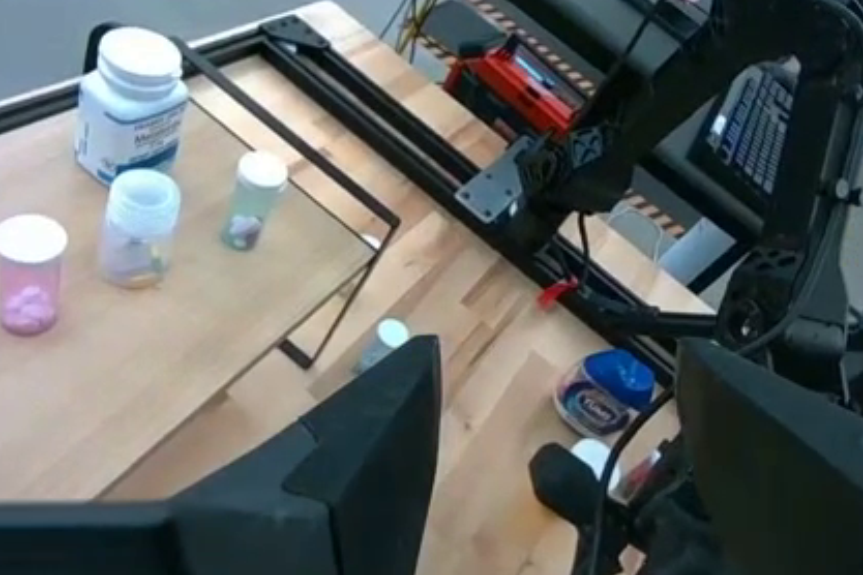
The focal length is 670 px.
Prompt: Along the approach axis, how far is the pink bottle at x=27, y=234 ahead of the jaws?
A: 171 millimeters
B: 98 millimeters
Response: A

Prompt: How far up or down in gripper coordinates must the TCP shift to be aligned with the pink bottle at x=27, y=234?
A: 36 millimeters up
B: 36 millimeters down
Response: B

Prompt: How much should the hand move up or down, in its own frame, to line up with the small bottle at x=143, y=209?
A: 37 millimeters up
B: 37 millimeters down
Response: B

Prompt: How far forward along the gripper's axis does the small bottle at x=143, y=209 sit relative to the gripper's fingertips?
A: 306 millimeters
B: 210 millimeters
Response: B

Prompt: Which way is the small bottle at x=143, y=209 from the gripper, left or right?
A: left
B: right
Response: A

